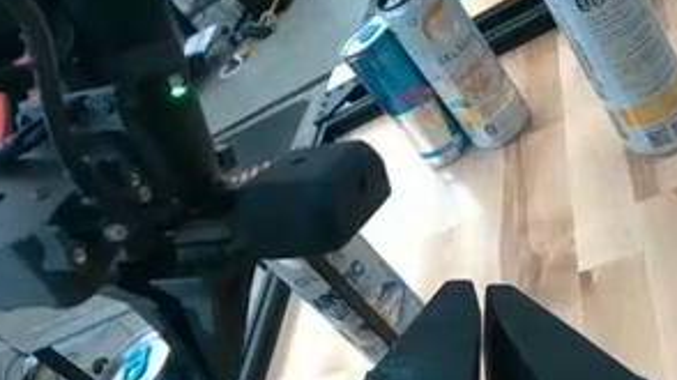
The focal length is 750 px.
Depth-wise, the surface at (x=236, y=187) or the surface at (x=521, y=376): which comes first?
the surface at (x=521, y=376)
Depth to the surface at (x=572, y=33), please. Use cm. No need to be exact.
about 45 cm
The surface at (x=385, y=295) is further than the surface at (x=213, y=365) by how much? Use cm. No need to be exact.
about 16 cm
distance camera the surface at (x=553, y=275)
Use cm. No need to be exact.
about 48 cm
